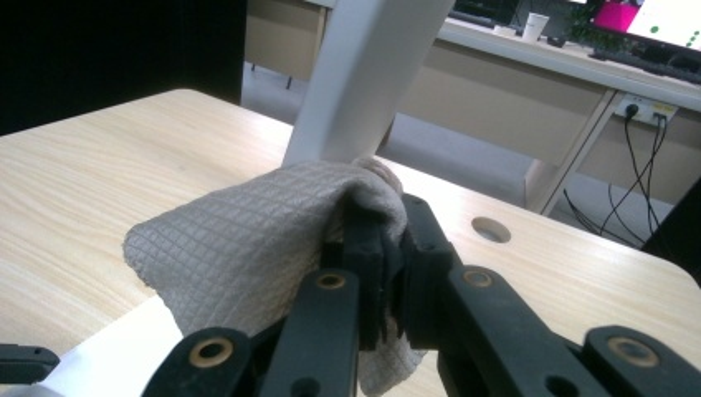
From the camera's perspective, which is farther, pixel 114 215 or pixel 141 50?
pixel 141 50

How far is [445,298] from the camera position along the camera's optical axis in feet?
0.231

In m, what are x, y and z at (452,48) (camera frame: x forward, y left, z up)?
(1.475, -0.421, 0.617)

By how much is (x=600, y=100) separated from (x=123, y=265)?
1.630 metres

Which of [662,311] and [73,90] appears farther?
[73,90]

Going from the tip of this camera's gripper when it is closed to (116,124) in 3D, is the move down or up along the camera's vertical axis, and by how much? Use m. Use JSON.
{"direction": "up", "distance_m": 0.105}

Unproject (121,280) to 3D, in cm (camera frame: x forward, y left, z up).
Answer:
(28.3, 18.1, -6.5)

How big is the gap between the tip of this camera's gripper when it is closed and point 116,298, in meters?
0.251

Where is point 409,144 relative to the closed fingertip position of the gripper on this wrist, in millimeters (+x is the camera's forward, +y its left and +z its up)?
(2102, -356, 338)

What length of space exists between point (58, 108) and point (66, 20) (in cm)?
24.0

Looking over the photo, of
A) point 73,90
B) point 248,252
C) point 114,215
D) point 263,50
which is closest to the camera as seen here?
point 248,252

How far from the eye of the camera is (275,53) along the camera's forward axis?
69.50 inches

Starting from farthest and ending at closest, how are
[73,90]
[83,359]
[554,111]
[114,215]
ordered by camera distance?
[554,111]
[73,90]
[114,215]
[83,359]

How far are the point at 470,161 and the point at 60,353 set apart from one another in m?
2.208

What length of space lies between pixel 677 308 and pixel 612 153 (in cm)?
130.0

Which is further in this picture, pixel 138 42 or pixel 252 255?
pixel 138 42

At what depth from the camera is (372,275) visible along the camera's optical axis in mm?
75

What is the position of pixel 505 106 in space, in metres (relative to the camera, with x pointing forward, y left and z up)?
(1.511, -0.655, 0.388)

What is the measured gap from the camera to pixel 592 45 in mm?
1629

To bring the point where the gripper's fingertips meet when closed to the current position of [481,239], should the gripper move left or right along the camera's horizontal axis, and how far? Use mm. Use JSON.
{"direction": "right", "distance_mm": 147}

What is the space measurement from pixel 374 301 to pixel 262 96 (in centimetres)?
247.3

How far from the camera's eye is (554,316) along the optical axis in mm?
342

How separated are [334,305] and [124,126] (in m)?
0.522

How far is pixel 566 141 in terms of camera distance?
1.493 meters

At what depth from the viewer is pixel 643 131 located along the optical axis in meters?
1.355

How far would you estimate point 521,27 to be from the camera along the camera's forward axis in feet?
5.321

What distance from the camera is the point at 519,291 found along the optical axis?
14.23 inches
